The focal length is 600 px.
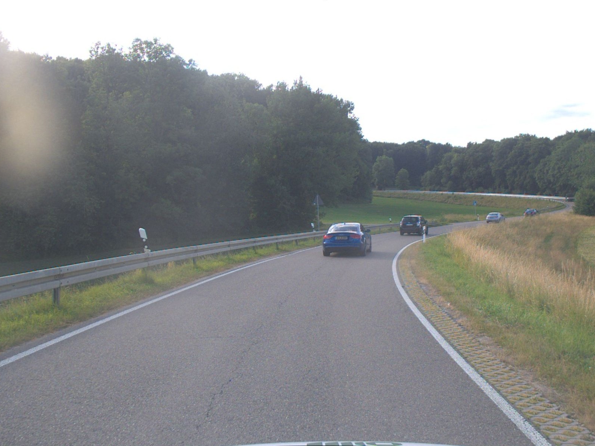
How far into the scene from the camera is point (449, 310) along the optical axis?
11.1m

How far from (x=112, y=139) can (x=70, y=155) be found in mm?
5322

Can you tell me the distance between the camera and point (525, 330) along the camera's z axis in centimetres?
855

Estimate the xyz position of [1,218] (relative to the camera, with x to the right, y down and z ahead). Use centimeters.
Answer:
(-2929, -45, 6081)

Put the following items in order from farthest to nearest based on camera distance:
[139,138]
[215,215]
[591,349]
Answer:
[215,215], [139,138], [591,349]

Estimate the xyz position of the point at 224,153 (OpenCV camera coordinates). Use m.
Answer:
(-8.98, -8.08, 73.92)

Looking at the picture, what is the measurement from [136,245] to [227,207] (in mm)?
12869

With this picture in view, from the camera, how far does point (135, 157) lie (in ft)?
226

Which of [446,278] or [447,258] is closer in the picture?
[446,278]

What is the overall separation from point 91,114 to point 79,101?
711cm

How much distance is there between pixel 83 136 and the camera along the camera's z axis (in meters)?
70.6

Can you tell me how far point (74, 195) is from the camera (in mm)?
61069

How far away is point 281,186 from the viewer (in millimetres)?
80121

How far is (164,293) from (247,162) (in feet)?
205

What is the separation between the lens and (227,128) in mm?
74194

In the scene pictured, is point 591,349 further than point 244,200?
No

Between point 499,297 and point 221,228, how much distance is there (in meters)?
64.5

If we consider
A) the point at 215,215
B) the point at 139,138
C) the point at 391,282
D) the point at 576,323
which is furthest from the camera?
the point at 215,215

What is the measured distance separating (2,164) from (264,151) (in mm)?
29757

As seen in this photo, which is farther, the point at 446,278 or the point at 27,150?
the point at 27,150

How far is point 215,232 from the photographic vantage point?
75296 millimetres

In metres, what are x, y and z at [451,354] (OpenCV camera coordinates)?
(1.84, 1.49, 7.10)

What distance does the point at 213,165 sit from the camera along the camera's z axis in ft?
241
